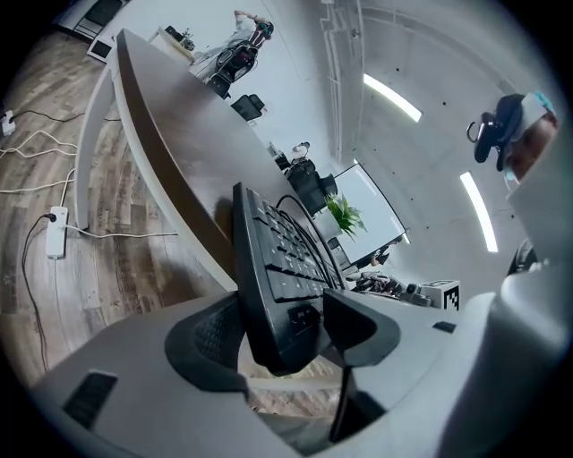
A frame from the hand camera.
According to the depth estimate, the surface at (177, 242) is 0.79 m from the camera.
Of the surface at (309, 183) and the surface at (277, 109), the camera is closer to the surface at (309, 183).
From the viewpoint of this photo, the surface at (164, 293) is 0.57 m away.
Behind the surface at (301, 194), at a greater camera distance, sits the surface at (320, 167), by 4.69 m.
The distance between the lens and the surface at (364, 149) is 4.39 m.
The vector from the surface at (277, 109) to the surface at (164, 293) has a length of 3.82 m.
